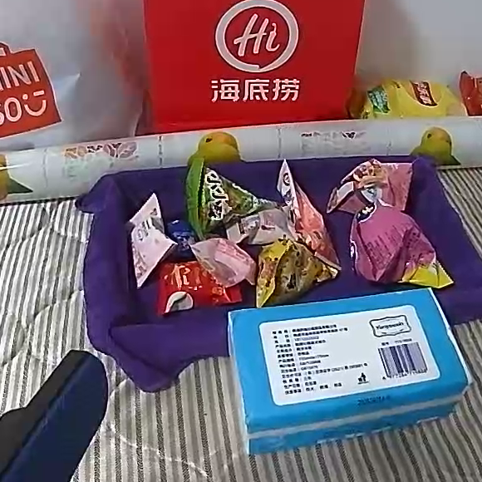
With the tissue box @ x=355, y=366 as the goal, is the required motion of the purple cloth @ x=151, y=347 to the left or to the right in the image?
right
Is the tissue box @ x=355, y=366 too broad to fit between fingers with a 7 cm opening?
yes
